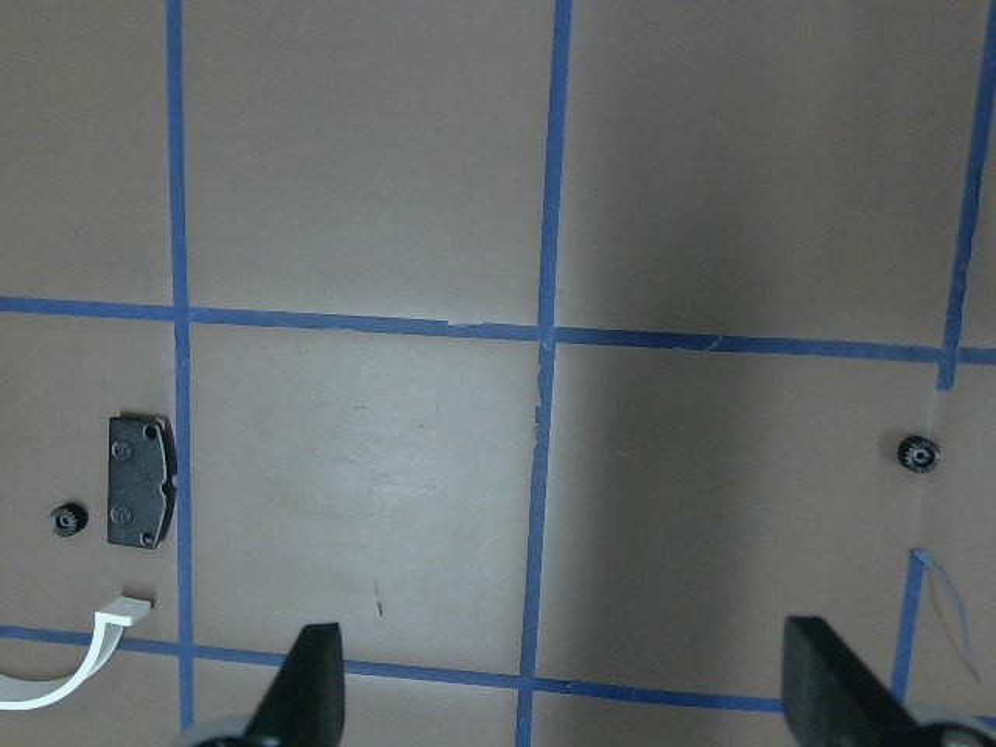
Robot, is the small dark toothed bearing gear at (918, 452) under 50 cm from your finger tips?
Yes.
